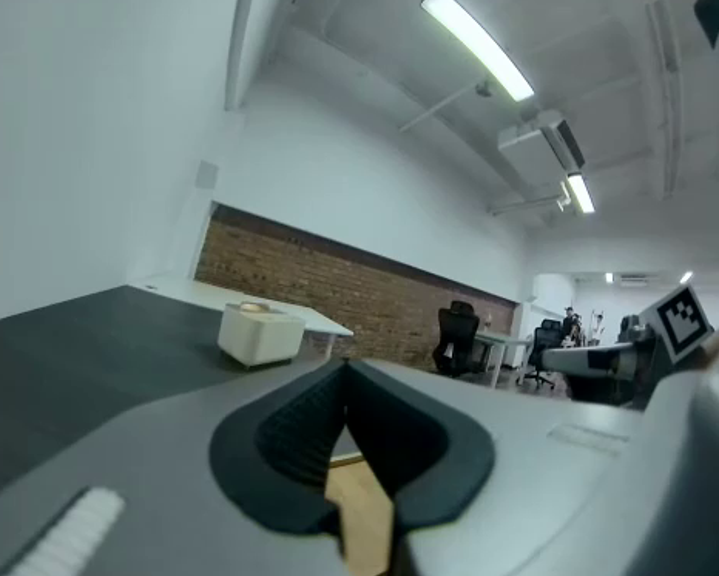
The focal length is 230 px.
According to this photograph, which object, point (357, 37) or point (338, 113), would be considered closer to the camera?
point (357, 37)

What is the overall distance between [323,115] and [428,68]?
1111 mm

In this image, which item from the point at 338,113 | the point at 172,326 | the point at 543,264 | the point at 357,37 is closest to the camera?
the point at 172,326

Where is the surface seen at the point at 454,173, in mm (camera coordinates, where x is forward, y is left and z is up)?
(2805, -1313, 1505)

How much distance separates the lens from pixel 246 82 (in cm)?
121.1

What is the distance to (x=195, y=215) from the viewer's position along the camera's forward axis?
1.362 metres

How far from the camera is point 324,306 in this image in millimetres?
2181

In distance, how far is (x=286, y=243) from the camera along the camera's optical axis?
1.933 meters

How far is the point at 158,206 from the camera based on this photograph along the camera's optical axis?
820 millimetres

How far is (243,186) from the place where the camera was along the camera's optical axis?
1.571 m

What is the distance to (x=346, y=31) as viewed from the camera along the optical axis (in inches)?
50.54

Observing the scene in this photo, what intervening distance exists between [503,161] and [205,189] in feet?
11.324

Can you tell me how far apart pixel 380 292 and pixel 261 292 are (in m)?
1.213

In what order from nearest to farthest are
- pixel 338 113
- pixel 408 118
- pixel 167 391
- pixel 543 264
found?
pixel 167 391 < pixel 338 113 < pixel 408 118 < pixel 543 264

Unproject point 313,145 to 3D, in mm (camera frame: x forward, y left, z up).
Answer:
(1813, 400, 1265)

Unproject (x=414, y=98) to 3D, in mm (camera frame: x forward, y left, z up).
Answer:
(1819, -580, 1845)

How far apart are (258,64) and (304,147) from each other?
82.9cm

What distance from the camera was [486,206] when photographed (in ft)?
10.693

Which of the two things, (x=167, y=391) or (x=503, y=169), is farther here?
(x=503, y=169)

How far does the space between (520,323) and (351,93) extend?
4.662 metres

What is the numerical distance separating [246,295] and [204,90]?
1294mm

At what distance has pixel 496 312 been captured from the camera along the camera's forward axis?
3.782 m

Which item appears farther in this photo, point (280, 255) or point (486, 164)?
point (486, 164)
